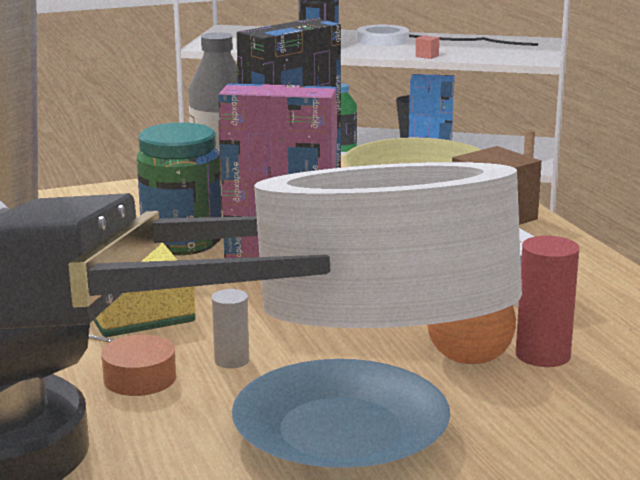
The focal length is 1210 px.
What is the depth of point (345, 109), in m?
2.651
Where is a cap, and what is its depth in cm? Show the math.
Pixel: (138, 365)
Edges: (102, 365), (175, 365)
Size in pixels = 175 − 102 = 73 px
Actual size ≈ 5.0 cm
Distance from the camera = focal length × actual size / size in pixels = 1210 × 5.0 / 73 = 82.9 cm
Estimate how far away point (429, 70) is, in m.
4.421
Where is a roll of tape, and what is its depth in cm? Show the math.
Pixel: (393, 243)
Edges: (259, 253), (519, 238)
Size in pixels = √((519 − 259)² + (253 − 238)²) = 260 px
Actual size ≈ 9.8 cm
Distance from the camera = focal length × actual size / size in pixels = 1210 × 9.8 / 260 = 45.6 cm
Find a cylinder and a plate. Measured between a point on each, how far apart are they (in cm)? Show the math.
Cylinder: at (230, 328), depth ≈ 86.6 cm
Plate: at (341, 413), depth ≈ 80.8 cm
Gap across the image ≈ 9.4 cm
Depth gap = 86.6 − 80.8 = 5.8 cm
Distance = √(gap across the image² + depth gap²) = √(9.4² + 5.8²) = 11.0 cm
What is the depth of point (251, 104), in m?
0.979
